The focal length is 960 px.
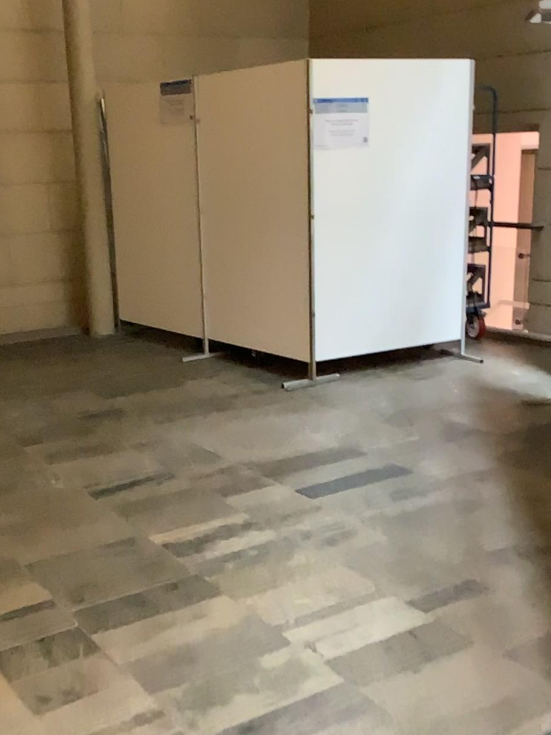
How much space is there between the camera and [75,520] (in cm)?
393

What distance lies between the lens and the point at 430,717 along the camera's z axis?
2.50 metres

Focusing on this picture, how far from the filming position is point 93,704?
258cm

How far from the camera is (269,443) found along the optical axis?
4.85 meters

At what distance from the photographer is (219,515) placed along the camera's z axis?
13.0 ft

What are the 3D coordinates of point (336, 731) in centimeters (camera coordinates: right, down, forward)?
(16, 94, 245)

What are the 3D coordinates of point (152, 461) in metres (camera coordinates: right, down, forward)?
(-0.60, 0.46, 4.64)

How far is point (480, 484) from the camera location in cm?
422

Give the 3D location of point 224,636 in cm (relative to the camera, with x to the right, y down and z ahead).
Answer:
(-16, 84, 295)

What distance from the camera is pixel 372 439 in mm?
4867

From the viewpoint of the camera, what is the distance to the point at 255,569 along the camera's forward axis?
11.3 ft

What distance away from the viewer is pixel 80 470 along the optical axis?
4536mm
